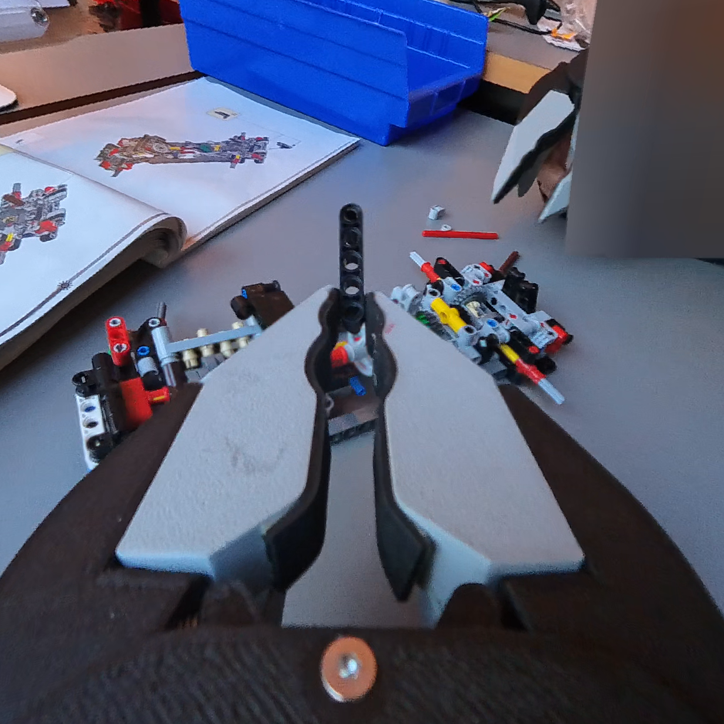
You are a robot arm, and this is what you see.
[INFO] farthest of the spot at pixel x=158, y=40 and the spot at pixel x=213, y=259: The spot at pixel x=158, y=40.
[INFO] the spot at pixel x=148, y=265 distance from viewpoint: 11.0 in.
[INFO] deeper object, the spot at pixel x=359, y=279 vs the spot at pixel x=154, y=270: The spot at pixel x=154, y=270.
[INFO] nearer the camera, the spot at pixel x=562, y=318 or the spot at pixel x=341, y=523: The spot at pixel x=341, y=523.
